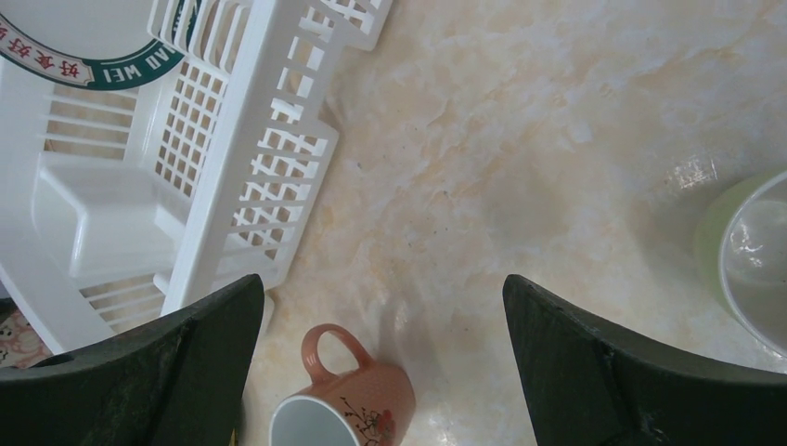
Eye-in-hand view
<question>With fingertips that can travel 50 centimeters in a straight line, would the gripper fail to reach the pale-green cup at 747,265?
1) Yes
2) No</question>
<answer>2</answer>
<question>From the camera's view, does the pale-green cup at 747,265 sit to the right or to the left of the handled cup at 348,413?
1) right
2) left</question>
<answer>1</answer>
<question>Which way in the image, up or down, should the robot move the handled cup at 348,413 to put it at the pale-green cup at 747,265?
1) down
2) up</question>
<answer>2</answer>
